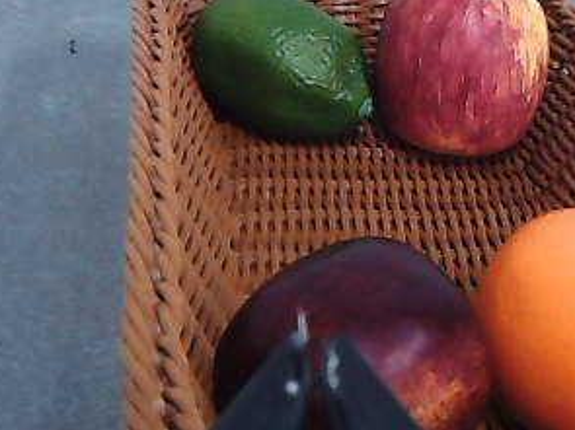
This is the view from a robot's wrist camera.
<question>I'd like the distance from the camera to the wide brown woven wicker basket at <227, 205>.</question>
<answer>Depth: 13 inches.</answer>
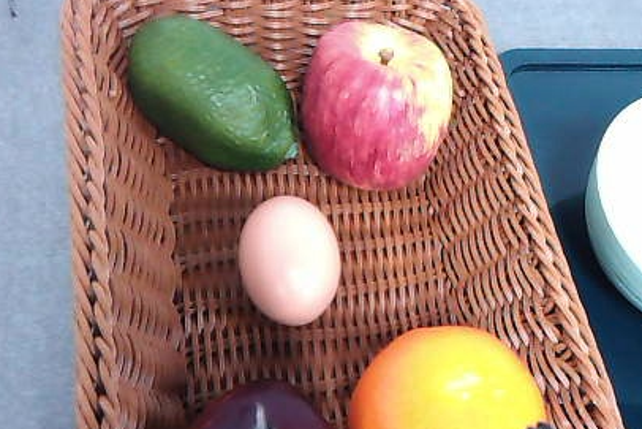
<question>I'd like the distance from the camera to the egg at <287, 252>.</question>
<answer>Depth: 12 inches.</answer>
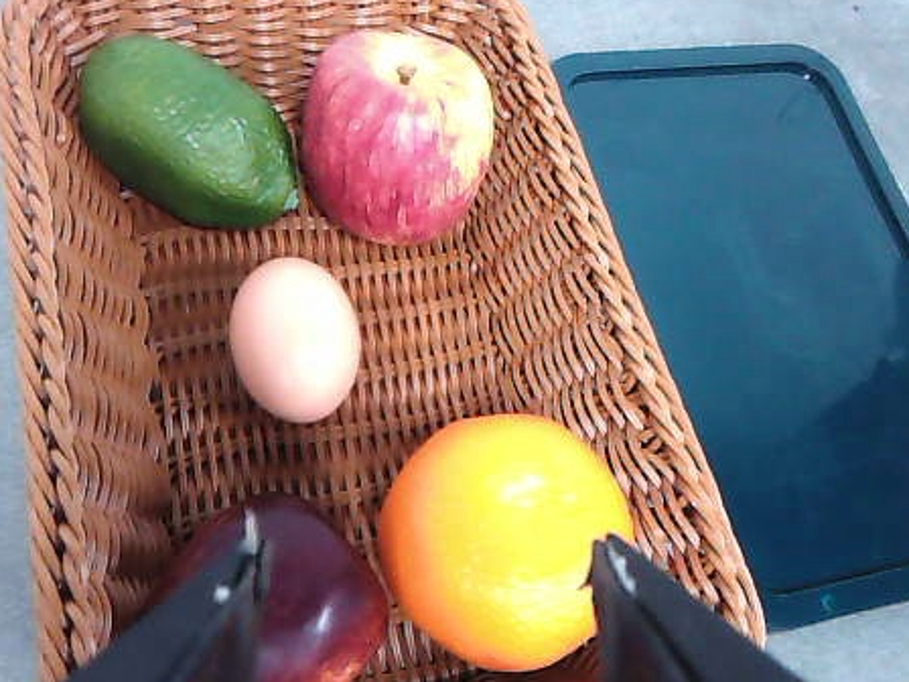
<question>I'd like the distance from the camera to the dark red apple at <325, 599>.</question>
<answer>Depth: 10 inches.</answer>
